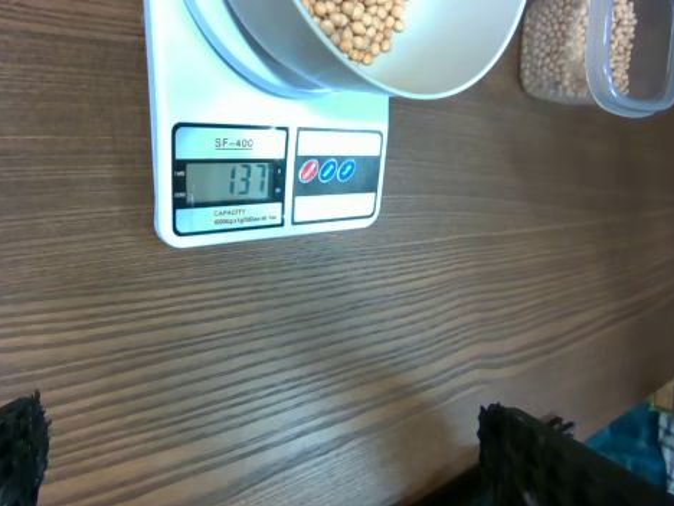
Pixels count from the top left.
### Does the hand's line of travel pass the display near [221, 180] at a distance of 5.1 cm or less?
Yes.

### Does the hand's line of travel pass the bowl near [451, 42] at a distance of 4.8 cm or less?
No.

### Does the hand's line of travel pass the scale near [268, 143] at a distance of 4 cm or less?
Yes.

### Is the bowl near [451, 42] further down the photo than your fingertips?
No.

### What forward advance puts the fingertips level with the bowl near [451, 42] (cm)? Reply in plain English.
19 cm in the pointing direction.

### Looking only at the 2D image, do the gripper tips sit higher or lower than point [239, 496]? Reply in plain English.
In the 2D image, the gripper tips appear higher than point [239, 496].

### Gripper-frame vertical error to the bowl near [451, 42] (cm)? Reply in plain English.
Move 7 cm up.

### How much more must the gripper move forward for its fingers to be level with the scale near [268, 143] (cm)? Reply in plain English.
About 18 cm, forward only.

